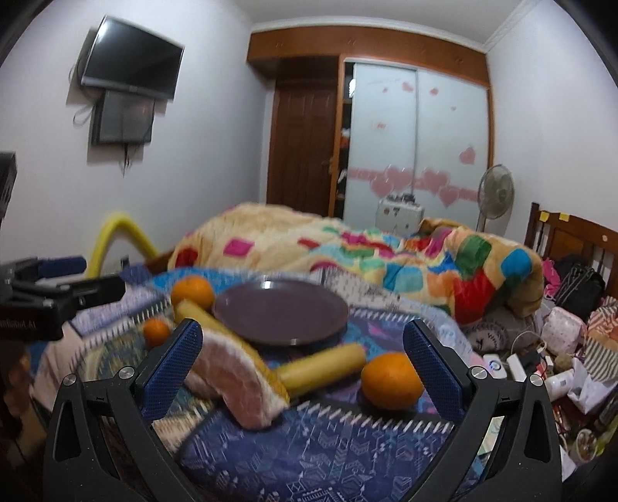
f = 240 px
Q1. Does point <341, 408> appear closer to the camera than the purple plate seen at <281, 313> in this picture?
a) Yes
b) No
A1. a

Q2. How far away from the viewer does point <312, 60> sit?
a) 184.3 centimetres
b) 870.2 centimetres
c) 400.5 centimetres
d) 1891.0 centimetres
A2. a

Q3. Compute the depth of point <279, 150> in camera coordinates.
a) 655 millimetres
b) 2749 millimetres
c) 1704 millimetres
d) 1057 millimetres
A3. b

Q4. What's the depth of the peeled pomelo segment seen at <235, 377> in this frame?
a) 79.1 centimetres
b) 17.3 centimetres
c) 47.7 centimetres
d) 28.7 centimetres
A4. b

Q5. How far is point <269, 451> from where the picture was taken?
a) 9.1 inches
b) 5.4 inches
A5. b

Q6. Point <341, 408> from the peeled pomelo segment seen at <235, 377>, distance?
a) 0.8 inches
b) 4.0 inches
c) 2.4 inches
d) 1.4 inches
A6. b

